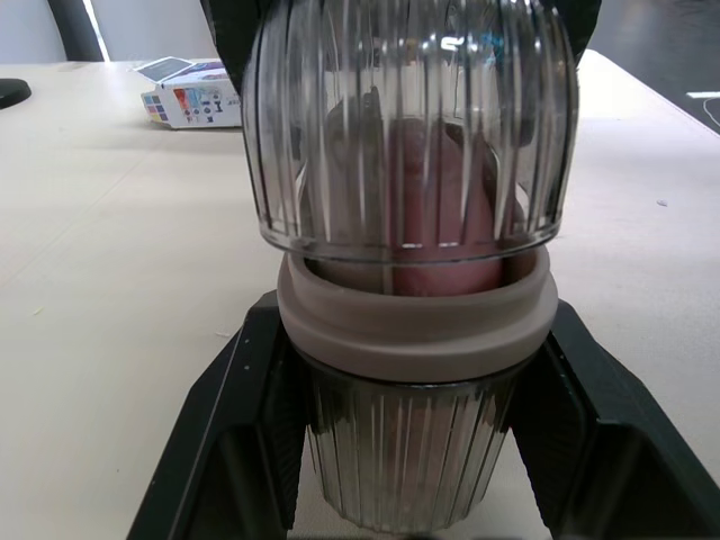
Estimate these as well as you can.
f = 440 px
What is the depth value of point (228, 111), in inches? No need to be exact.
13 inches

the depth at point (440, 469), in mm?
77 millimeters

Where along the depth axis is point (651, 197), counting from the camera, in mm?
235 millimeters

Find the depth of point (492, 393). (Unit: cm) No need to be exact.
6 centimeters

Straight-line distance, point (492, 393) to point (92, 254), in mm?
218 millimeters

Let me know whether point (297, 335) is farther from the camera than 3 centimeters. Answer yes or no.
yes

